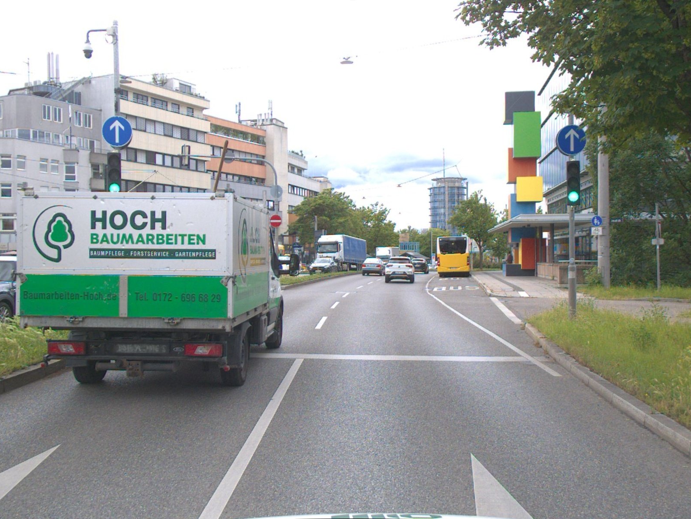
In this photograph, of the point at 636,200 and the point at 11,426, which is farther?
the point at 636,200

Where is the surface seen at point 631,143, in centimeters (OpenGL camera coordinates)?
(380, 146, -922)

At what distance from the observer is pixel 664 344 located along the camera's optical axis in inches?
398

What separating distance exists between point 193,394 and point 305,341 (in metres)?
4.89

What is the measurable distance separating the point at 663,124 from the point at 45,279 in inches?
282

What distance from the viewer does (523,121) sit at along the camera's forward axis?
47.3m

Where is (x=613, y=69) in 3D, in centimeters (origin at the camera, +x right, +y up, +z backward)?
(313, 211, -811)

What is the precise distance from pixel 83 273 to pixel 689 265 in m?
27.9

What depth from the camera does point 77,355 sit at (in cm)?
663

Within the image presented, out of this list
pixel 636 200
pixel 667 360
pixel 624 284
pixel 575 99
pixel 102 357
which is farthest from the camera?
pixel 636 200

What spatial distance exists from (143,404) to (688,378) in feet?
18.3

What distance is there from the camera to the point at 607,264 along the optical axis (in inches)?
1092

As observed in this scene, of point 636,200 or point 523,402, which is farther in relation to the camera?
point 636,200

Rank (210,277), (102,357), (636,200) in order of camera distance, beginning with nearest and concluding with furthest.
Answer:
(210,277), (102,357), (636,200)

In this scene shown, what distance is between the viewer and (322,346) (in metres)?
12.0

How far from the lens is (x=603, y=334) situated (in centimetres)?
1126

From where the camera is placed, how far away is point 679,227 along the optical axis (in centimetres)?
2883

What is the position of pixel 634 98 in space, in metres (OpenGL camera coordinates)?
(3.56, 1.89, -8.56)

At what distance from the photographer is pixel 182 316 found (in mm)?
6267

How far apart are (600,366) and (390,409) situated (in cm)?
320

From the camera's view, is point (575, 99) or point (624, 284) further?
point (624, 284)

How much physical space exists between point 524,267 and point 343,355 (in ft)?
128

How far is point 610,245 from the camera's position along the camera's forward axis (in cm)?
2711
